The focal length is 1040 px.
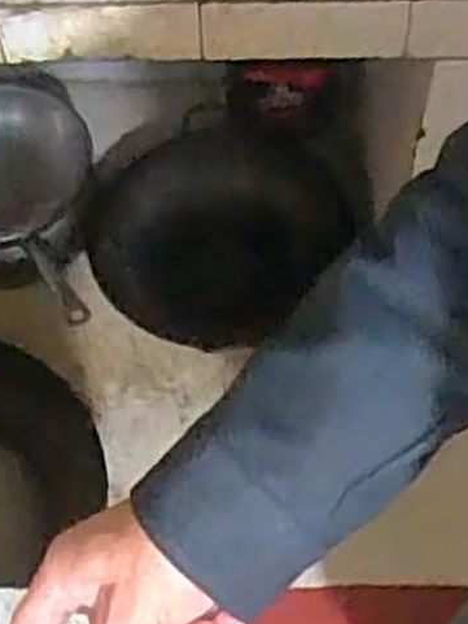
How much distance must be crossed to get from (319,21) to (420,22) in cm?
9.7

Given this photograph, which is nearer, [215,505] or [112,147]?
[215,505]

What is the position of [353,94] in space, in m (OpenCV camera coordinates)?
(0.200, -0.365, 1.730)

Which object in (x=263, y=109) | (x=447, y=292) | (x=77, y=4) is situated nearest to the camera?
(x=447, y=292)

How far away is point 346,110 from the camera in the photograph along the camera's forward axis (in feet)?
5.666

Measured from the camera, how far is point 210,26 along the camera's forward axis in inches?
38.86

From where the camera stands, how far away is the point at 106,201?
5.205 feet

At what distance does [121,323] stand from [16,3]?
0.628 metres

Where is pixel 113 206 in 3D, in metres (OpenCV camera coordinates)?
(-0.186, -0.162, 1.592)

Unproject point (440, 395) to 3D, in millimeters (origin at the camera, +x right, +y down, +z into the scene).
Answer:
(84, 33, 430)

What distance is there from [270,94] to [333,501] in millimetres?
1350

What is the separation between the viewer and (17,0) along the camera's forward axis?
0.970 metres

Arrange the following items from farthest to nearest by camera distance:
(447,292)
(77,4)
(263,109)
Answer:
(263,109)
(77,4)
(447,292)

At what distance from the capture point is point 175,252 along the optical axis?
1.631 metres

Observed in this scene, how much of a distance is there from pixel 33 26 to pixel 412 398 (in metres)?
0.691

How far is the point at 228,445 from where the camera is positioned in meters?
0.433

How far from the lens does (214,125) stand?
5.417 feet

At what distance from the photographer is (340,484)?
435 millimetres

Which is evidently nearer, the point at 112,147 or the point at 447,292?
the point at 447,292

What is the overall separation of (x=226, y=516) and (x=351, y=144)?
137.7 cm

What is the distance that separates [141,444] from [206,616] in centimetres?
108.3

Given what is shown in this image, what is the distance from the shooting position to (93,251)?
1598 millimetres

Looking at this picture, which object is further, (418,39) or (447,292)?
(418,39)
